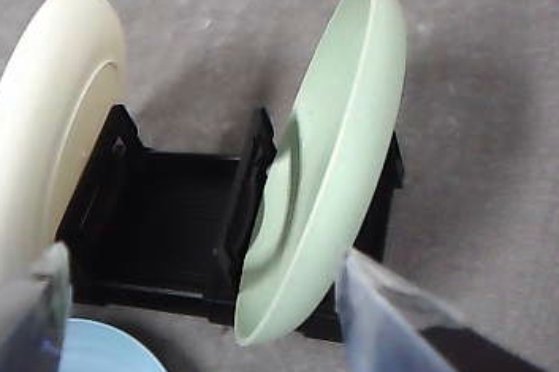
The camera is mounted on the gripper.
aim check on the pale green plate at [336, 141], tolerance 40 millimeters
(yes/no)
no

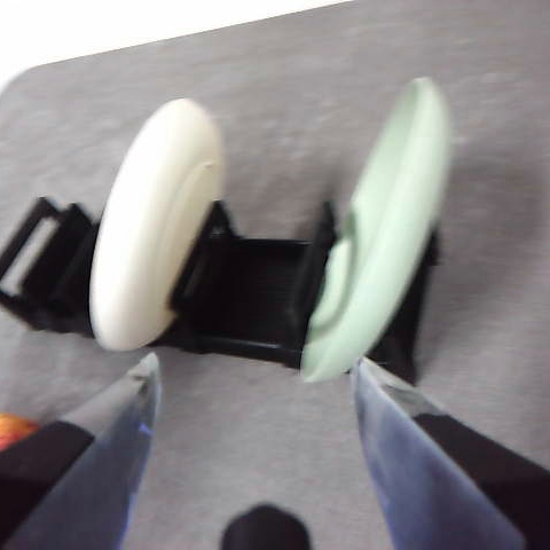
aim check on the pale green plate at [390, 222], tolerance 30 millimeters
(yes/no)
no

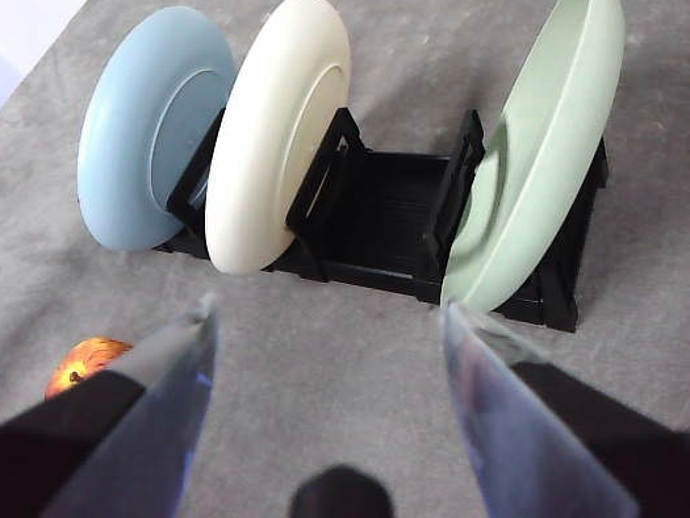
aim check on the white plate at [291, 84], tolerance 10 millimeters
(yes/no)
no

